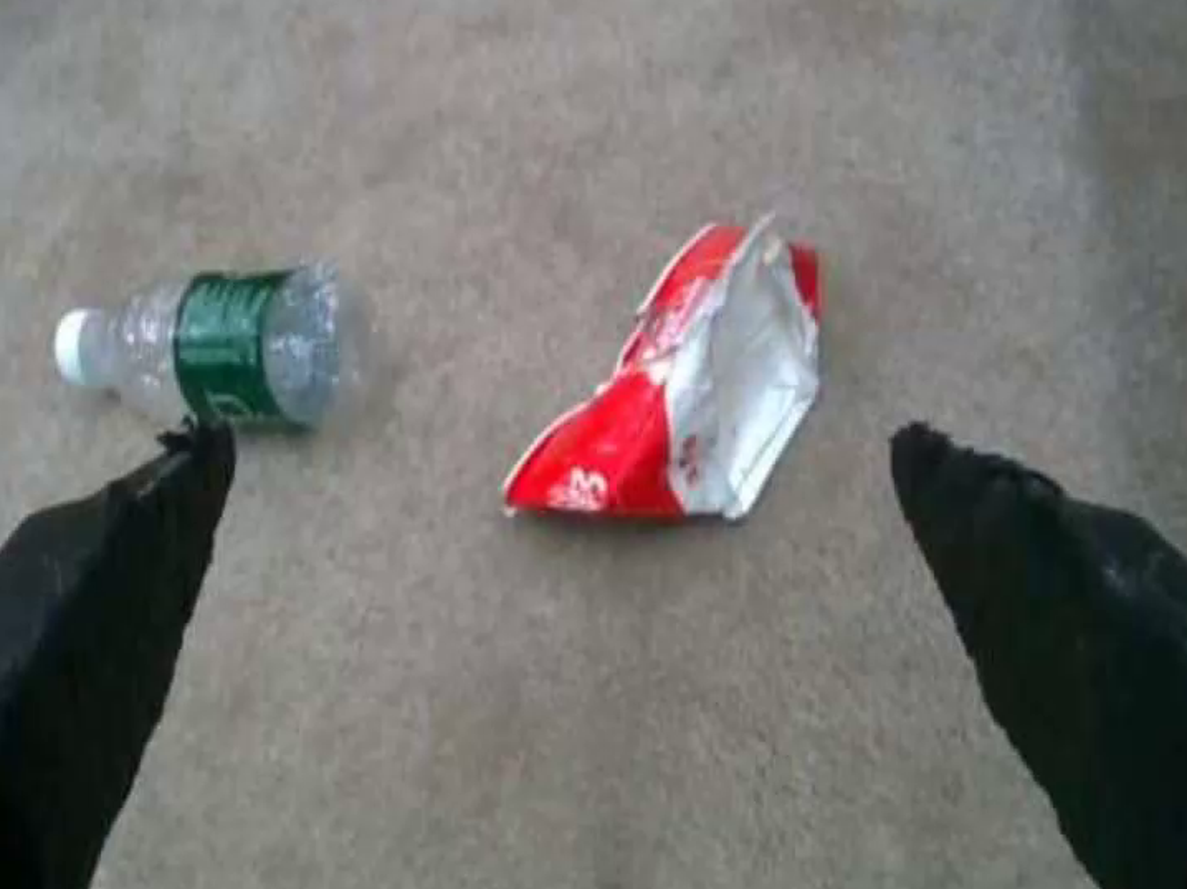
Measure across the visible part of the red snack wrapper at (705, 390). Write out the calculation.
Physical size ≈ 13.5 cm
Opposite edges: (611, 515), (812, 250)
Apparent size = √((812 − 611)² + (515 − 250)²) = 333 px
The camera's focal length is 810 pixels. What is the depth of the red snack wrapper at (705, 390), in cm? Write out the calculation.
Depth = focal length × physical size / apparent size = 810 × 13.5 / 333 = 32.8 cm
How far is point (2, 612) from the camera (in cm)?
8.1
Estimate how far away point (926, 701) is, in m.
0.294
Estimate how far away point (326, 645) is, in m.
0.352
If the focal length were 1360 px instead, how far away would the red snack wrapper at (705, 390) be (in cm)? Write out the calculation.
Depth = focal length × physical size / apparent size = 1360 × 13.5 / 333 = 55.1 cm
